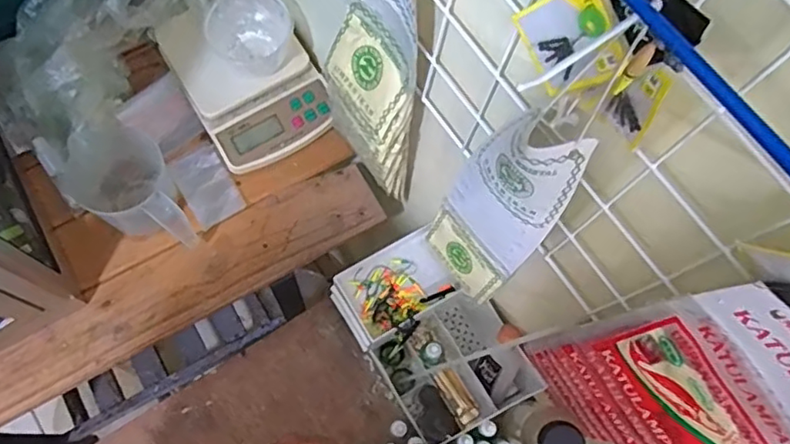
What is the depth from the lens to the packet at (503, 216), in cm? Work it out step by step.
Edges: (543, 112), (448, 271)
Real size across the line of sight: about 15.5 cm
Size in pixels = sqrt((543 - 448)^2 + (271 - 112)^2) = 185 px
Focal length: about 590 px
Depth = focal length * real size / size in pixels = 590 * 15.5 / 185 = 49.4 cm
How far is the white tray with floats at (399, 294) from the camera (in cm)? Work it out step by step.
Edges: (342, 317), (437, 256)
Real size across the line of sight: about 13.0 cm
Size in pixels = sqrt((437 - 342)^2 + (317 - 256)^2) = 113 px
Depth = focal length * real size / size in pixels = 590 * 13.0 / 113 = 67.9 cm
